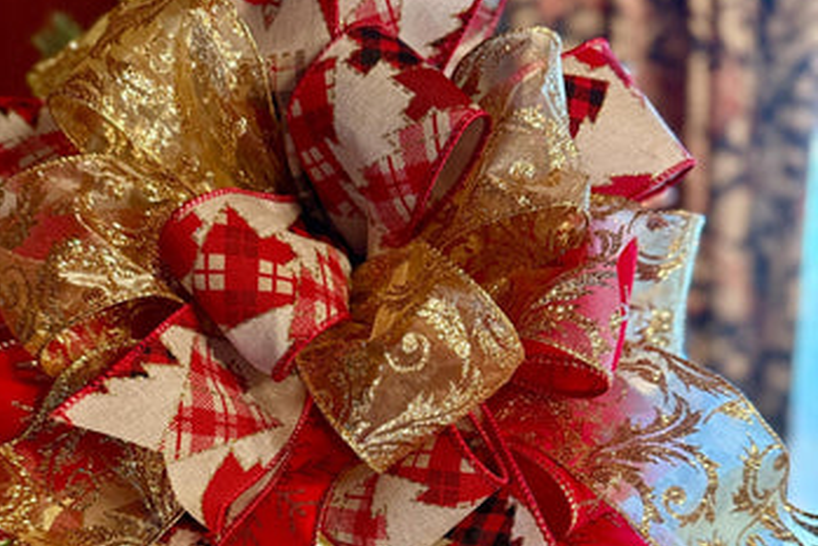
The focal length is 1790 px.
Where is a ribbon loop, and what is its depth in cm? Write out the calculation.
Location: (380, 137)
Opposite edges: (369, 26), (392, 244)
Span in the image = √((392 − 369)² + (244 − 26)²) = 219 px
Physical span ≈ 9.3 cm
Distance = focal length × physical span ÷ span in the image = 1790 × 9.3 ÷ 219 = 76.0 cm
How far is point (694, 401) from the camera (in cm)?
81.0
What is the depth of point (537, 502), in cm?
78.1
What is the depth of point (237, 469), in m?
0.741
